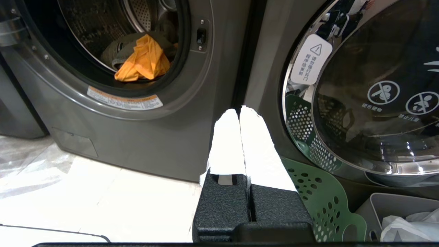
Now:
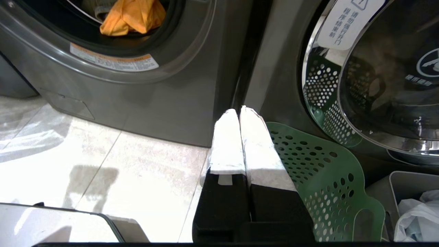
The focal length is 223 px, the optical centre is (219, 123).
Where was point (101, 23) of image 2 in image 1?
[115, 72]
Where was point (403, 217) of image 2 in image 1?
[385, 230]
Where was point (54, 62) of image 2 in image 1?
[73, 103]
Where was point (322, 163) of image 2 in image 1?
[310, 190]
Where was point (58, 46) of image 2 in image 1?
[78, 90]
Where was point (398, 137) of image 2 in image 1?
[372, 161]
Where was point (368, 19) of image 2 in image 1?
[324, 61]
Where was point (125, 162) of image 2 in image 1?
[124, 197]
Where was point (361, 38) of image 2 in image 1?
[322, 76]
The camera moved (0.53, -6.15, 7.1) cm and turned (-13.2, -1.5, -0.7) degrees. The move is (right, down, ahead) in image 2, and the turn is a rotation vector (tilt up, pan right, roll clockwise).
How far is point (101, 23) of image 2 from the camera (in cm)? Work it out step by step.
Match in image 1: (115, 72)
Lens distortion: small
Without the rotation = (115, 72) rotated by (13.2, 1.5, 0.7) degrees = (115, 14)
Disparity in x = 115 − 101 = 14 px
Pixels from centre = 115 − 219 = -104 px
Depth = (focal length × move right − pixels from centre × move ahead) ÷ disparity = (223 × 0.53 − (-104) × 7.1) ÷ 14 = (118.19 − (-738.4)) ÷ 14 = 856.59 ÷ 14 = 61.2 cm
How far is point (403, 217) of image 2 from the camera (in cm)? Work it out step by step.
Match in image 1: (385, 230)
Lens distortion: too large to triangulate
Depth by eye ≈ 42.9 cm
